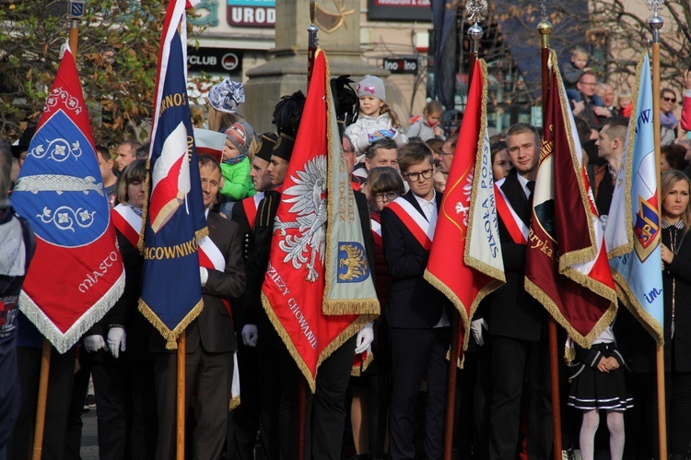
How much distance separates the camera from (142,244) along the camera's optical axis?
13.7 m

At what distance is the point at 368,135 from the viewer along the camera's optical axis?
2053cm

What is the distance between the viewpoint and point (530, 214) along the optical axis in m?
15.1

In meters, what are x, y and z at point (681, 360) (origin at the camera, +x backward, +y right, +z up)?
(-15.12, 2.18, -0.85)

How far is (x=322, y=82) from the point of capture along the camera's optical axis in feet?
46.3

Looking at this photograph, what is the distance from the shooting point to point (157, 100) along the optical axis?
44.7ft

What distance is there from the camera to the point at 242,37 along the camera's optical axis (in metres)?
54.0

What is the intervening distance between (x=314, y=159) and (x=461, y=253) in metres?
1.17

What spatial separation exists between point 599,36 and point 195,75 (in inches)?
618

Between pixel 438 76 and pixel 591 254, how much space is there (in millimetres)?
25010

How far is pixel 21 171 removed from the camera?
13.5m

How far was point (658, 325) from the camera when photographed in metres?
14.5

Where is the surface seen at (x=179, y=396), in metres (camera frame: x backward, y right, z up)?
(-13.18, -0.94, -0.94)

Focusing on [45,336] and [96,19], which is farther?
[96,19]

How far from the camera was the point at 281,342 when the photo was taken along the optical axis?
14.4 meters

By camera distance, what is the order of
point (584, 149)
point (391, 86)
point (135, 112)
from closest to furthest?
point (584, 149) → point (135, 112) → point (391, 86)

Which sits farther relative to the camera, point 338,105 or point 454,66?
point 454,66

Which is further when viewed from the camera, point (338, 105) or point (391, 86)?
point (391, 86)

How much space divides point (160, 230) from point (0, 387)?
3297mm

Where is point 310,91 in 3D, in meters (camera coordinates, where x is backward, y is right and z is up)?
(-14.02, -0.21, 0.83)

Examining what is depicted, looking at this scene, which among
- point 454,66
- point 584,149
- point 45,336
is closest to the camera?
point 45,336

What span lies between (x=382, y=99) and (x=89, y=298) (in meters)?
8.17

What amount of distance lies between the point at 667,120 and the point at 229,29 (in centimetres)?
2926
